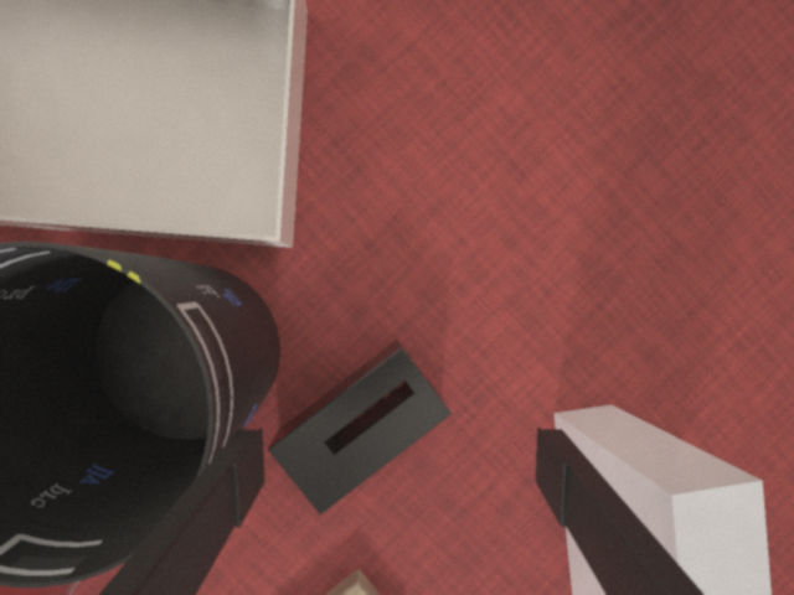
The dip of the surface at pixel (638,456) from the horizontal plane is 90°.
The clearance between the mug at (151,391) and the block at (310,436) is 1.2 cm.
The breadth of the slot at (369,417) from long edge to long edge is 0.7 cm.
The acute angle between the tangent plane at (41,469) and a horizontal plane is 89°.
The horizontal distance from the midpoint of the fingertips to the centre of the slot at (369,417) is 1.1 cm.
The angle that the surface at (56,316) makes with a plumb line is 1°.
